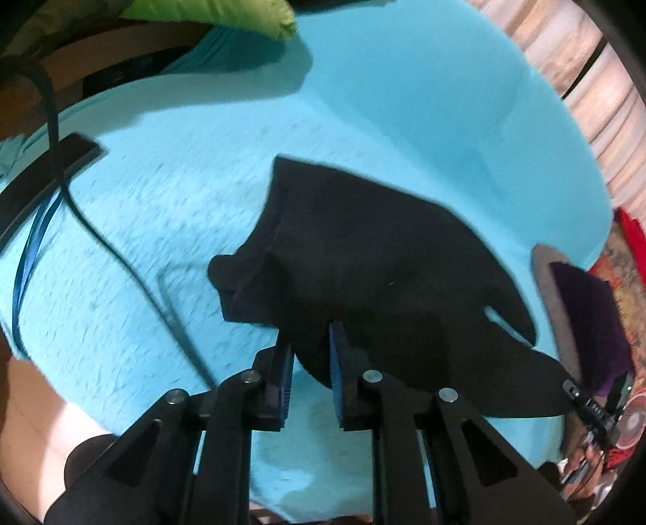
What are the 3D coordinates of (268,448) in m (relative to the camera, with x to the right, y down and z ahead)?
(-0.030, 0.117, 0.126)

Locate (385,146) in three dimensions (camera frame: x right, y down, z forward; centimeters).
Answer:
(15.6, -26.1, 49.3)

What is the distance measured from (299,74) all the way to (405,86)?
0.270 metres

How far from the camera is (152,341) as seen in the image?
0.130 metres

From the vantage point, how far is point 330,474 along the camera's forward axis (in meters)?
0.127

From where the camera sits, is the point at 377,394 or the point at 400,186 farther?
the point at 400,186

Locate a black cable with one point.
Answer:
(116,253)

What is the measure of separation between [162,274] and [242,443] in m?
0.146

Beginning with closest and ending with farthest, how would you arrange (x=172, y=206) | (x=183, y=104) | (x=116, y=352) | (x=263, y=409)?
(x=263, y=409) < (x=116, y=352) < (x=172, y=206) < (x=183, y=104)

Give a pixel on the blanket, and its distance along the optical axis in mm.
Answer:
[162,202], 183 mm

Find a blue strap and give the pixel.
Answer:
(28,258)

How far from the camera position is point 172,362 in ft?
0.425

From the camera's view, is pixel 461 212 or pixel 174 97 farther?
pixel 461 212

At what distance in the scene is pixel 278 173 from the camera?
0.786ft

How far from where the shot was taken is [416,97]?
478 mm

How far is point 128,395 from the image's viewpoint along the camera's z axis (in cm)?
10.4

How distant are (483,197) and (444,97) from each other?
0.298m

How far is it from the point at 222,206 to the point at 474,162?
0.638 m

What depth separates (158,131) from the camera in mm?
226

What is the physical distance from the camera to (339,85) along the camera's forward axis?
0.507 m
